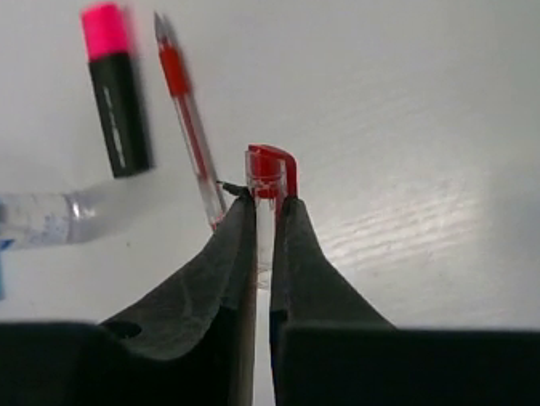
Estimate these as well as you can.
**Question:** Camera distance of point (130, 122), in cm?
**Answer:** approx. 36 centimetres

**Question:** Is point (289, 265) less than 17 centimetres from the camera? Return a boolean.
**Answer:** true

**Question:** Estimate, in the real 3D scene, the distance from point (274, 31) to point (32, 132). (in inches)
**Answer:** approx. 7 inches

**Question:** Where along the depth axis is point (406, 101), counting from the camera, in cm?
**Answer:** approx. 30 centimetres

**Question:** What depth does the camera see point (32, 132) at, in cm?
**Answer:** approx. 41 centimetres

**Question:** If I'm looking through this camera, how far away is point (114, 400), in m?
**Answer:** approx. 0.04 metres

